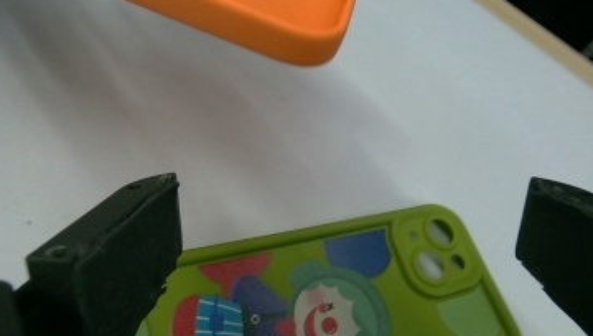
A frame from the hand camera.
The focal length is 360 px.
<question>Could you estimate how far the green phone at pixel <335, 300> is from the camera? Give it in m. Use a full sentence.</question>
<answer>Relative to the camera, the green phone at pixel <335, 300> sits at a depth of 0.134 m.</answer>
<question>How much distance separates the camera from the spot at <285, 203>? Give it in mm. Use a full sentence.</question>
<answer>In this image, the depth of the spot at <285, 203> is roughly 164 mm.</answer>
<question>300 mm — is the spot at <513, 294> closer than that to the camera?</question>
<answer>Yes</answer>
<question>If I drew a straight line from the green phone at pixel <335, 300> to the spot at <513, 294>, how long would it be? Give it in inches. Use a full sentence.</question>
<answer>In the real scene, the green phone at pixel <335, 300> and the spot at <513, 294> are separated by 3.6 in, point to point.</answer>
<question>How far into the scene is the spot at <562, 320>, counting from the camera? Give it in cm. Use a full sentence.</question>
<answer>The camera is separated from the spot at <562, 320> by 16.1 cm.</answer>
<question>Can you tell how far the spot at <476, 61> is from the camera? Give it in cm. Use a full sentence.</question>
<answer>Along the camera's viewing axis, the spot at <476, 61> is 26.3 cm out.</answer>
